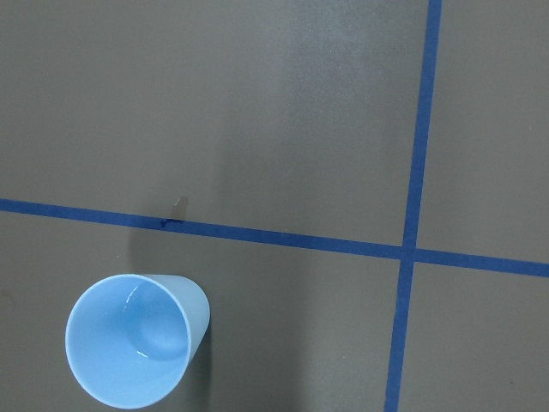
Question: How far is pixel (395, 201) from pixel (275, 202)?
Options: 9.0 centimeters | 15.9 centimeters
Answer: 9.0 centimeters

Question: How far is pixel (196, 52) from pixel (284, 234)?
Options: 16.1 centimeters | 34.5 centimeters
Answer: 16.1 centimeters

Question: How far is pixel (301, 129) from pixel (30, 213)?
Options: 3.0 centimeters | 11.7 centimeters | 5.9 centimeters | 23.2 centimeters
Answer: 23.2 centimeters

